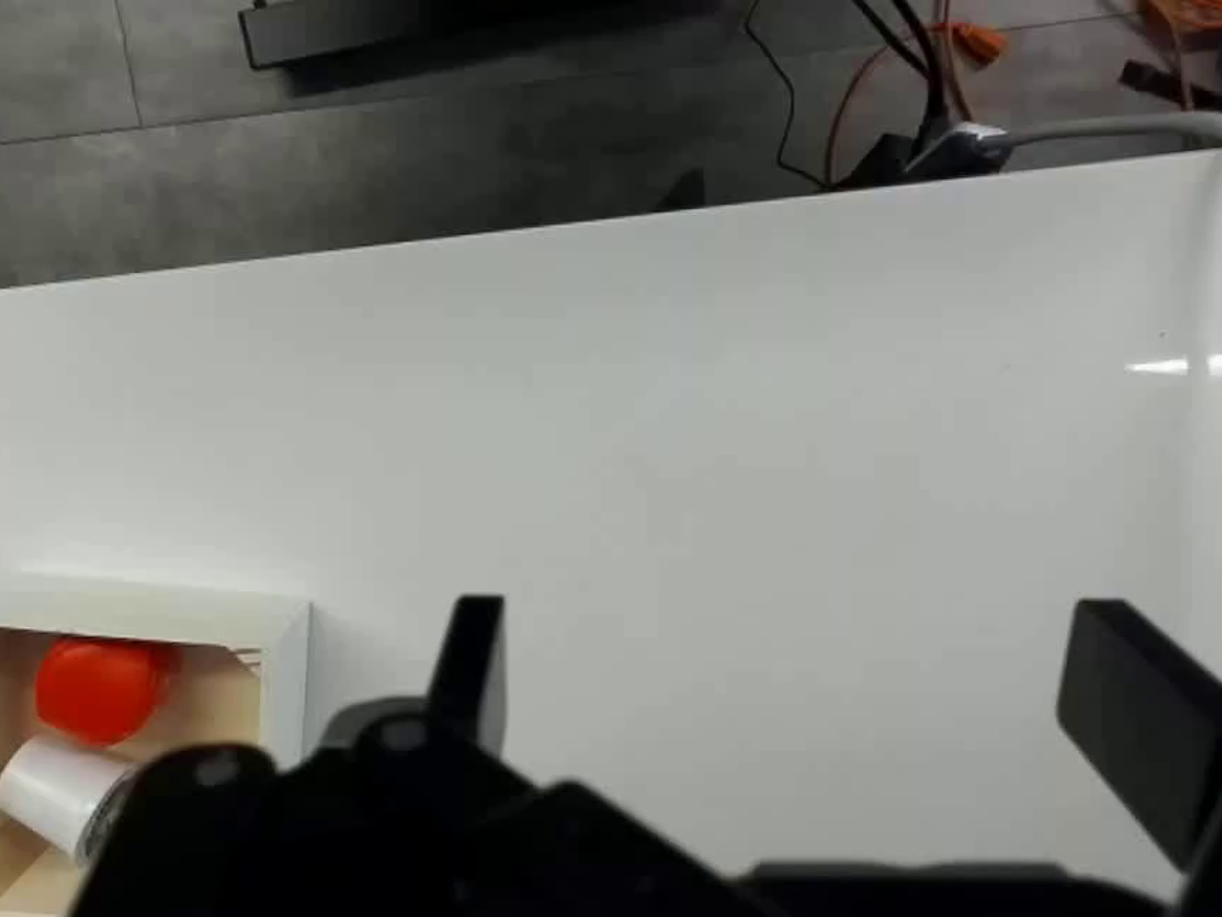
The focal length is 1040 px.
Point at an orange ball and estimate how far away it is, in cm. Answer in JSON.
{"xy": [100, 690], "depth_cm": 43.0}
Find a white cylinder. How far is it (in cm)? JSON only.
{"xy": [56, 794], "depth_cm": 44.3}
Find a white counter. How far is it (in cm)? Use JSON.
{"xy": [735, 428], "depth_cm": 46.1}
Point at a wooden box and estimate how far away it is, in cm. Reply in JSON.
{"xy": [286, 684], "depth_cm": 43.6}
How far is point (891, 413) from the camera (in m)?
0.460
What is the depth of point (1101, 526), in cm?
47.2
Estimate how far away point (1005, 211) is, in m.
0.443
